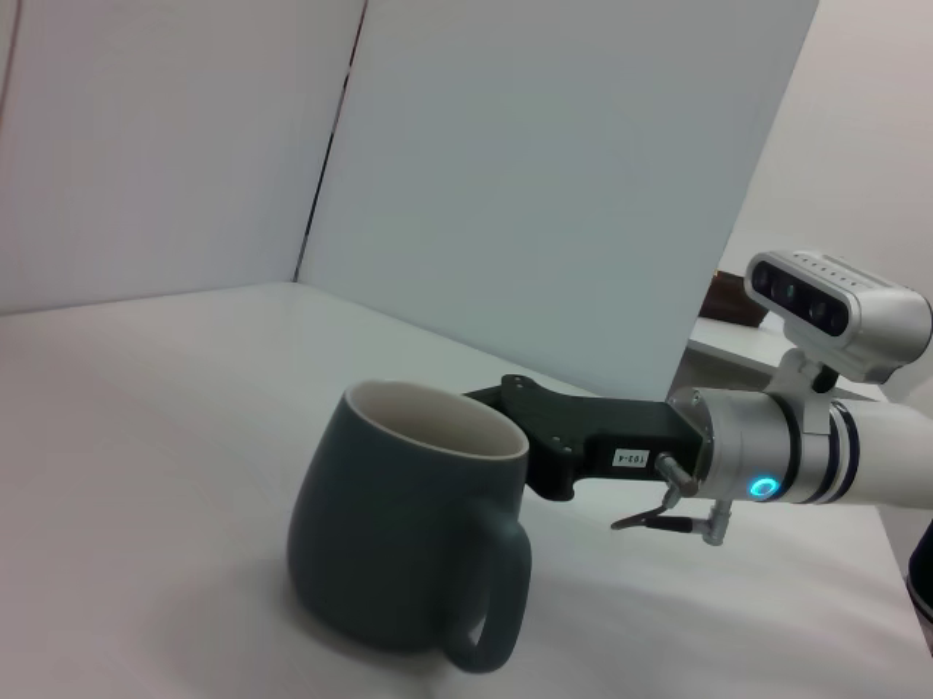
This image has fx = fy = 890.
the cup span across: 9.7 centimetres
